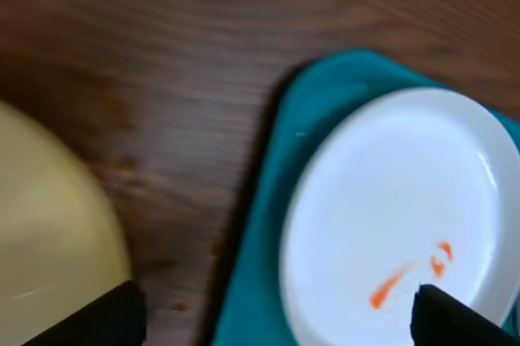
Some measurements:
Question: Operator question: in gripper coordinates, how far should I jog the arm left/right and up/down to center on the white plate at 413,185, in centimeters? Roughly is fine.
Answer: right by 9 / down by 4

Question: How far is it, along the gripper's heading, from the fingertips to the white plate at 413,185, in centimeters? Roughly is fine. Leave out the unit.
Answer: 13

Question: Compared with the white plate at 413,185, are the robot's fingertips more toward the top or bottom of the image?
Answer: bottom

